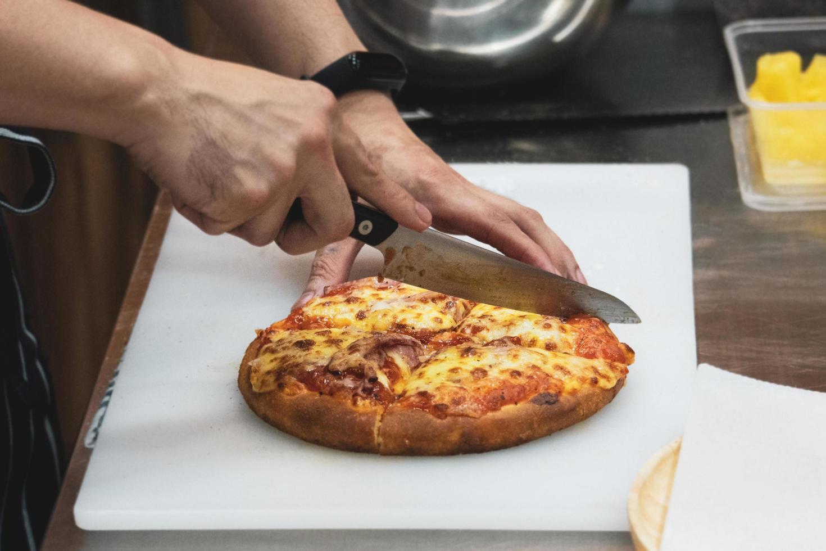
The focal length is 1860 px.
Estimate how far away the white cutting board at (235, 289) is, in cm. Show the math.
Edges: (124, 352), (695, 352)
Physical size ≈ 36.2 cm
Apparent size = 695 - 124 = 571 px
Depth = focal length * physical size / apparent size = 1860 * 36.2 / 571 = 117.9 cm
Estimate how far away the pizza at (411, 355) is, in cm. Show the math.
Edges: (254, 337), (610, 402)
Physical size ≈ 22.9 cm
Apparent size = sqrt((610 - 254)^2 + (402 - 337)^2) = 362 px
Depth = focal length * physical size / apparent size = 1860 * 22.9 / 362 = 117.7 cm
